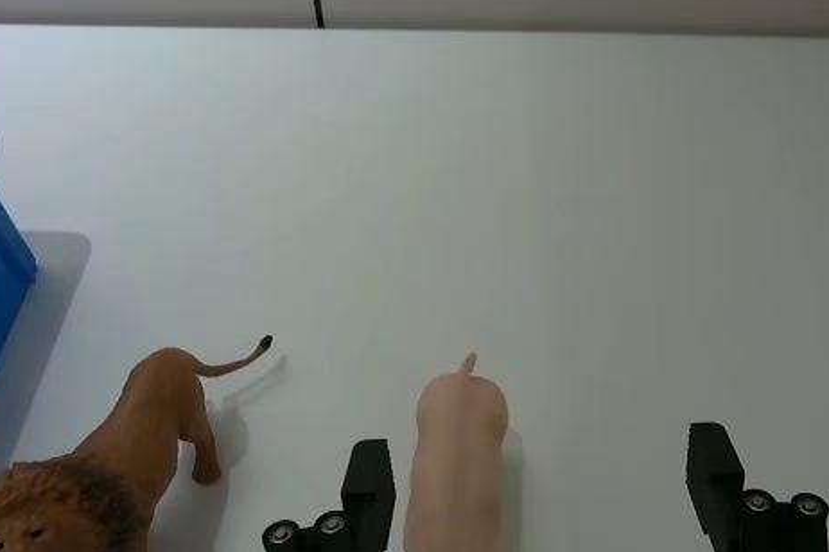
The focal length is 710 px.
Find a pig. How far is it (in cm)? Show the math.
Location: (453, 491)
Edges: (409, 482), (499, 500)
Apparent size = √((499 - 409)² + (500 - 482)²) = 92 px
Actual size ≈ 2.8 cm
Distance = focal length × actual size / apparent size = 710 × 2.8 / 92 = 21.6 cm
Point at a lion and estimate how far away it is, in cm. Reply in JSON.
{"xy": [92, 499], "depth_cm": 18.4}
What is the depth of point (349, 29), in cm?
46.9
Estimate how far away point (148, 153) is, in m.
0.375
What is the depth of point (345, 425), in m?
0.271
